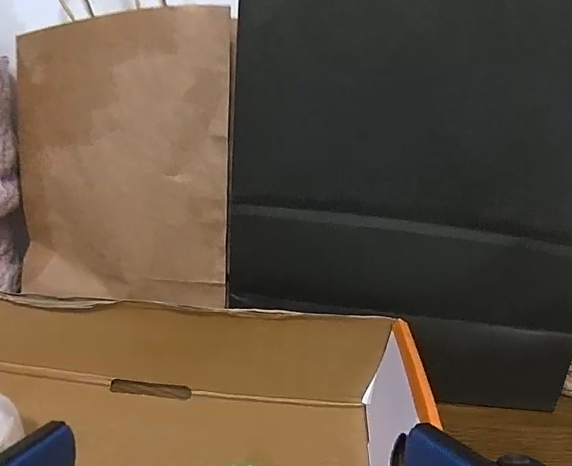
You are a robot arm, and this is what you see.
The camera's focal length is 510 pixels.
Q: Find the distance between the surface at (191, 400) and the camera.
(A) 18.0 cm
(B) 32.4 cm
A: B
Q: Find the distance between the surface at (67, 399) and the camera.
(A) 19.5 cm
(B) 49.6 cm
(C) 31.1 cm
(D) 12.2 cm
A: C
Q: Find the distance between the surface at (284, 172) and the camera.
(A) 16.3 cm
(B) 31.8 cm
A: B
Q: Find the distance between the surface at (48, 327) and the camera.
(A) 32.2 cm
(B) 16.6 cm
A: A
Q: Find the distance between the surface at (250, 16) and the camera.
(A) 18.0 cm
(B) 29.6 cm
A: B
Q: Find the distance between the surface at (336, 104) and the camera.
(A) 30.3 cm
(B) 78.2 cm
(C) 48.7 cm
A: A
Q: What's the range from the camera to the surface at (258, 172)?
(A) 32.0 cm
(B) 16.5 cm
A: A
